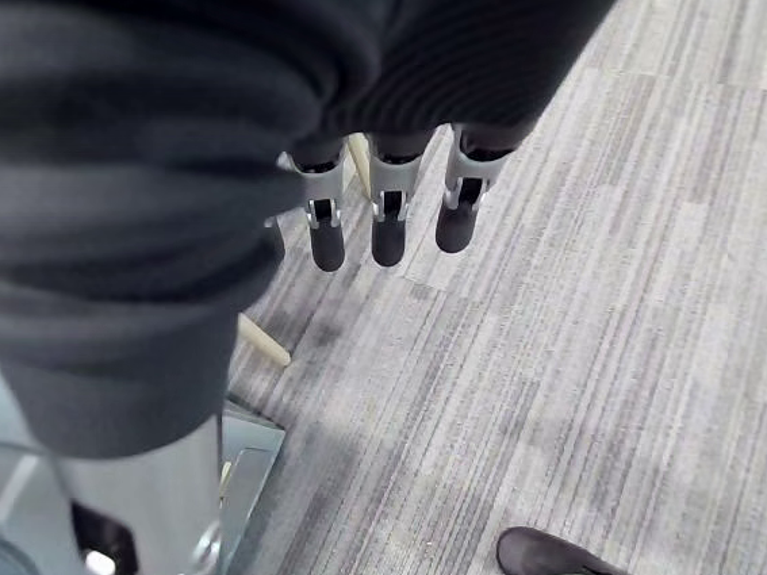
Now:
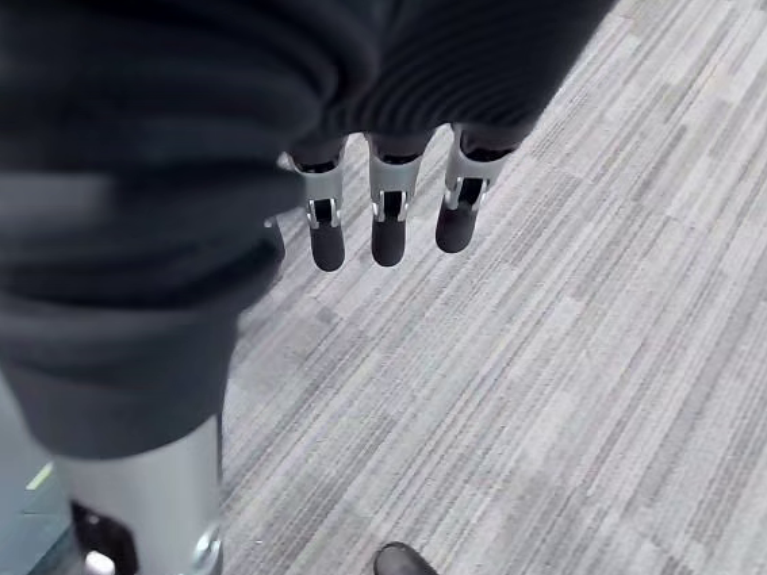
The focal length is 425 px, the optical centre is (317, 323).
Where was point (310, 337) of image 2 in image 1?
[411, 318]
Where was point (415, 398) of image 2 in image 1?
[552, 353]
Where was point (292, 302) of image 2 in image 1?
[380, 287]
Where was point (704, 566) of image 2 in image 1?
out of view
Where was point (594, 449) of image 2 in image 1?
out of view
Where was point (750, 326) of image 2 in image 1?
out of view
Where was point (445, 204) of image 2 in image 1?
on the gripper
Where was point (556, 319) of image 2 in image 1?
[682, 229]
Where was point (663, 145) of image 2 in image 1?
[729, 19]
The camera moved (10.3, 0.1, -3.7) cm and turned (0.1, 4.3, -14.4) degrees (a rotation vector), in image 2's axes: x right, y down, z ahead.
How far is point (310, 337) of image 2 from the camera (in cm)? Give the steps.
In image 1: (411, 318)
Lens distortion: small
Without the rotation = (411, 318) rotated by (-0.1, -4.3, 14.4) degrees = (377, 338)
Shift in x = 377 − 310 = 67 px
Pixels from centre = 377 − 317 = 60 px
Depth = (focal length × move right − pixels from centre × move ahead) / shift = (425 × 10.3 − 60 × (-3.7)) / 67 = (4377.5 − (-222)) / 67 = 4599.5 / 67 = 68.6 cm
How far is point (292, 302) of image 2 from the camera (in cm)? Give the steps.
In image 1: (380, 287)
Lens distortion: small
Without the rotation = (380, 287) rotated by (-0.1, -4.3, 14.4) degrees = (355, 301)
Shift in x = 355 − 292 = 63 px
Pixels from centre = 355 − 317 = 38 px
Depth = (focal length × move right − pixels from centre × move ahead) / shift = (425 × 10.3 − 38 × (-3.7)) / 63 = (4377.5 − (-140.6)) / 63 = 4518.1 / 63 = 71.7 cm
